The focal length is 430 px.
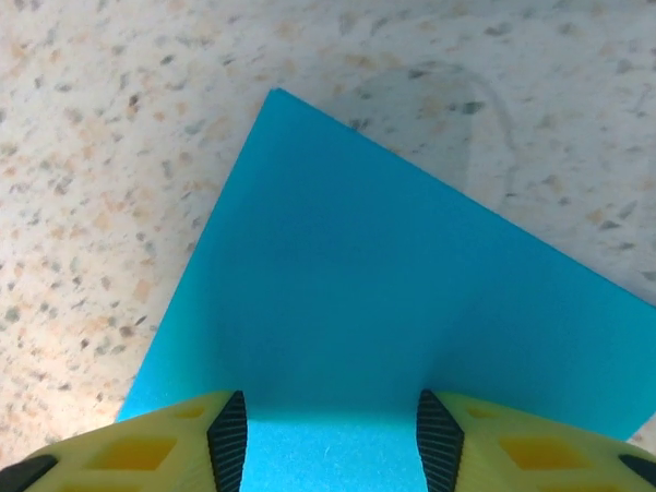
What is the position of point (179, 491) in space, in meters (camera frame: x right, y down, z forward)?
(-0.020, 0.033, 0.056)

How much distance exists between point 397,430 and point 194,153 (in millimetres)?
73

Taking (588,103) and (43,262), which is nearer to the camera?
(588,103)

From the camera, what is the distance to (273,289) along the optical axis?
9.0 cm

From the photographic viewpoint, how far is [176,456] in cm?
6.2

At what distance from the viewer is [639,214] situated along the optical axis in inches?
3.03

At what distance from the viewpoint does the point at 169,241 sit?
90 millimetres

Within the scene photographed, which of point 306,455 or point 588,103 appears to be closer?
point 588,103

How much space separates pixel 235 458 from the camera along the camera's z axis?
0.09 m

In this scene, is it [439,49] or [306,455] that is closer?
[439,49]

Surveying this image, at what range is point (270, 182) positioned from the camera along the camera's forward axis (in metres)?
0.08

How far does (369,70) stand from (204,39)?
0.103 ft

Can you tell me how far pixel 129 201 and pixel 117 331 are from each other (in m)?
0.03

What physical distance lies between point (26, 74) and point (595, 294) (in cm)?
12.0

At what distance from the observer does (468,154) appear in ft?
0.26

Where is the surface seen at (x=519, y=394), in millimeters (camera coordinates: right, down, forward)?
(40, 31, 88)

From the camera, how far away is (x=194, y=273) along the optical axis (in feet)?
0.30

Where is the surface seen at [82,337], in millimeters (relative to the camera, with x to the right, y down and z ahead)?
(-58, 21, 99)

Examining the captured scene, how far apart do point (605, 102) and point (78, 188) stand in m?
0.10

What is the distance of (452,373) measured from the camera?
0.292ft

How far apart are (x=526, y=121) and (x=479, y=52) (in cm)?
1.5
